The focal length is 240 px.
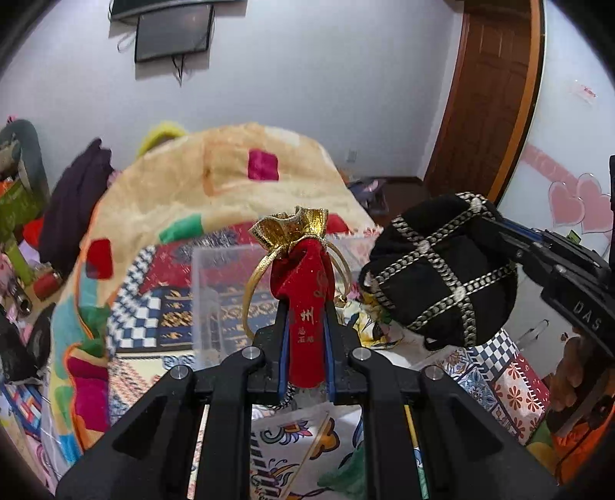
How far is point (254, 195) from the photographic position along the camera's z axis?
502mm

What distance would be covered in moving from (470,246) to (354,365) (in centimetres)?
11.2

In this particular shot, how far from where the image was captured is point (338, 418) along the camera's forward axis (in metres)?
0.17

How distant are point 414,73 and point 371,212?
1219mm

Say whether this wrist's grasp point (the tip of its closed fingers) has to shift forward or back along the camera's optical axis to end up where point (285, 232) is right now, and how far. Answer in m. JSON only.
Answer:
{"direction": "back", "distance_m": 0.023}

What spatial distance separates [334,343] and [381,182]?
4.825 feet

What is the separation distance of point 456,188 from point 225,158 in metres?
1.93

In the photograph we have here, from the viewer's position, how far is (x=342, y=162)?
66.61 inches

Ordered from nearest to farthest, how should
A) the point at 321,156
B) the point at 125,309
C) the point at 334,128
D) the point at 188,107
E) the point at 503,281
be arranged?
the point at 503,281, the point at 125,309, the point at 321,156, the point at 188,107, the point at 334,128

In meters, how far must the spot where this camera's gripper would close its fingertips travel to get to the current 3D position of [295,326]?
0.04

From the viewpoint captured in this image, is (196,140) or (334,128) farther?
(334,128)

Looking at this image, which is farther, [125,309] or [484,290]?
[125,309]

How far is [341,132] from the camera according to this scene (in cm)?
151.4

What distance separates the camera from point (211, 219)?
0.41m

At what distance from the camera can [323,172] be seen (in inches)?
26.49

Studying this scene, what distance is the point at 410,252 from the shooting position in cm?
15.1

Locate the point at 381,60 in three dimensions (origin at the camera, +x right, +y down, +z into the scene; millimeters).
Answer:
(507, -1302, 1197)

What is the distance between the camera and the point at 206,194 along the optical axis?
0.51m

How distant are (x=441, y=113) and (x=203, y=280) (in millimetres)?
2297

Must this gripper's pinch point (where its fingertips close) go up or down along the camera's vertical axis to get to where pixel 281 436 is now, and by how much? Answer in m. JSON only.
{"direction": "down", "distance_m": 0.123}

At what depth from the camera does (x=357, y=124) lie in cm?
150.5

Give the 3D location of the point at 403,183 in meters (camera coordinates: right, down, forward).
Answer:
(0.922, -0.622, 2.087)

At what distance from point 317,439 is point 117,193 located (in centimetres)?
65.8

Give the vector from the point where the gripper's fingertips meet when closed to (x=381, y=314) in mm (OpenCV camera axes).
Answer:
(62, 20, 56)

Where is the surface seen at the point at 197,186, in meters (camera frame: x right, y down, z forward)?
(-0.261, -0.146, 0.503)

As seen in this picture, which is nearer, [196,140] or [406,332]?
[406,332]

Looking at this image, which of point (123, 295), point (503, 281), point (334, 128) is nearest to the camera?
point (503, 281)
